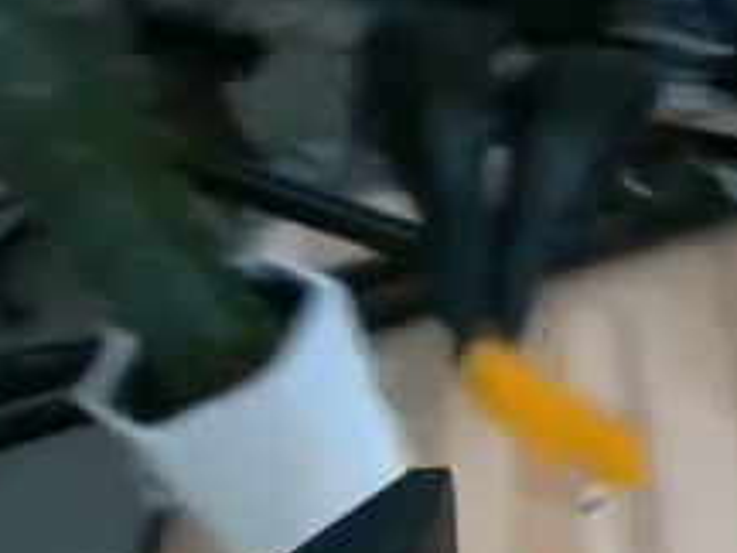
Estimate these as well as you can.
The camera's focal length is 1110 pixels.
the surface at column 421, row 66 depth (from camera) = 25.8 cm
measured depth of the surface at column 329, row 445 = 60.2 cm
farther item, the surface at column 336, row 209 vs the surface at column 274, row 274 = the surface at column 336, row 209
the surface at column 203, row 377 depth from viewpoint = 60.6 cm
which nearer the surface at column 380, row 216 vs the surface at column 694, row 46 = the surface at column 694, row 46
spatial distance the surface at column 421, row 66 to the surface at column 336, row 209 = 48.6 cm
